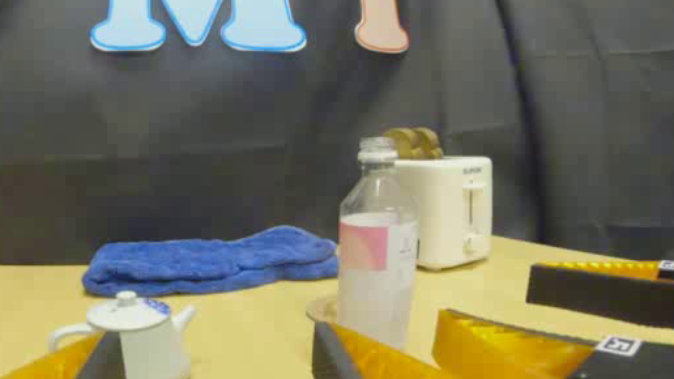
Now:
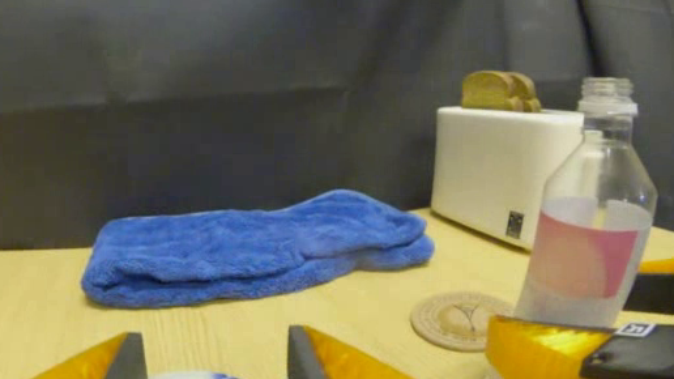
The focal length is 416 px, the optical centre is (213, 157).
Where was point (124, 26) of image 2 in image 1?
[117, 101]
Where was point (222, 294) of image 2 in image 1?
[177, 290]
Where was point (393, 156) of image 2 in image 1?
[329, 198]
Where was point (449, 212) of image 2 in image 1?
hidden
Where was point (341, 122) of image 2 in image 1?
[284, 171]
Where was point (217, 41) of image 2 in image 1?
[185, 111]
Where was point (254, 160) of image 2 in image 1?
[213, 201]
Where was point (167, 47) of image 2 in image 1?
[148, 117]
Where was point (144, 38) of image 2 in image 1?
[131, 110]
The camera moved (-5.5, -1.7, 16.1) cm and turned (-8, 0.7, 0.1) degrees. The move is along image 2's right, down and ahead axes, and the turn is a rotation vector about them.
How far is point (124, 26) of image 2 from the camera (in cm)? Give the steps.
Match in image 1: (117, 101)
Lens distortion: too large to triangulate
Depth ≈ 44.2 cm
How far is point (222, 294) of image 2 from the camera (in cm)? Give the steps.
Match in image 1: (177, 290)
Lens distortion: too large to triangulate
Depth ≈ 33.2 cm
